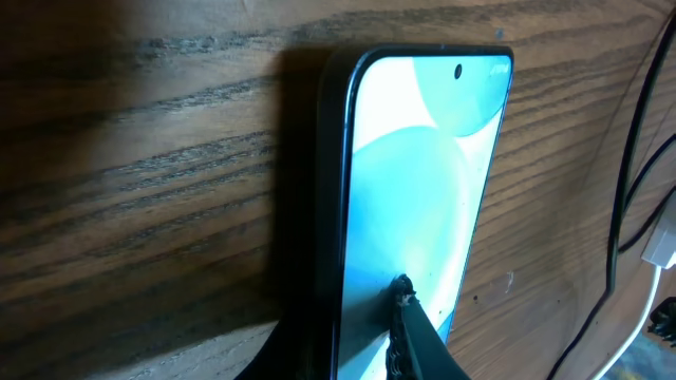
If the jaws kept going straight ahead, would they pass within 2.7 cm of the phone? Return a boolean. False
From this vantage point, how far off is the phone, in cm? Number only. 8
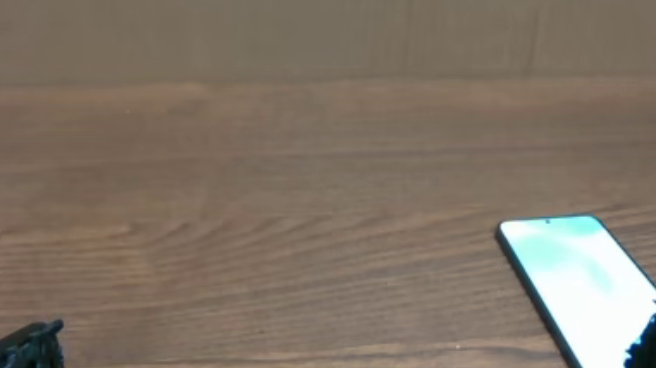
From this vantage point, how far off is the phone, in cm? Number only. 33
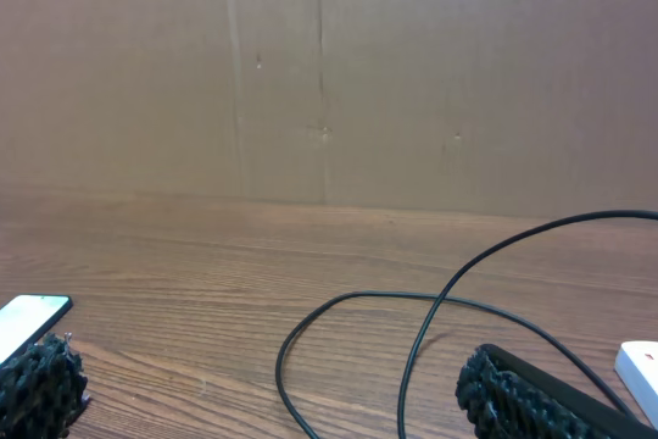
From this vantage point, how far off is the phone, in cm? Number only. 40
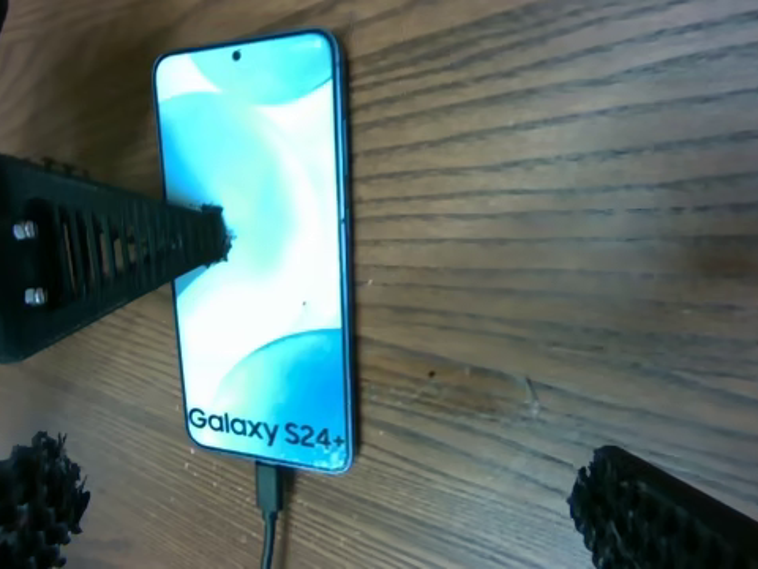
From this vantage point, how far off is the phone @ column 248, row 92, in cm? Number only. 18
